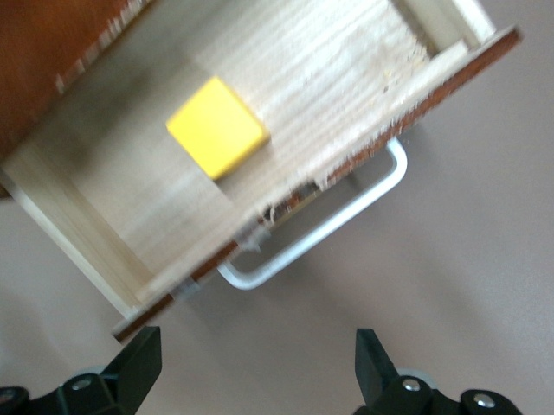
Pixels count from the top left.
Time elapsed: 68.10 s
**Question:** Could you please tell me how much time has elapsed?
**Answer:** 68.10 s

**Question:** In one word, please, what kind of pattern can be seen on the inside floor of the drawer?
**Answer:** Woodgrain

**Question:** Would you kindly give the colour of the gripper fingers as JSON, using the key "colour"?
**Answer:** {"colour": "black"}

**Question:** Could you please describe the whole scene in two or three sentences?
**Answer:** An open wooden drawer with a pale handle on its front sits over a plain greyish surface, and a yellow block lies inside it. Two black gripper fingers reach in from the bottom edge of the photo.

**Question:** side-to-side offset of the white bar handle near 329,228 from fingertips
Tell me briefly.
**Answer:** From here, 4.8 cm right.

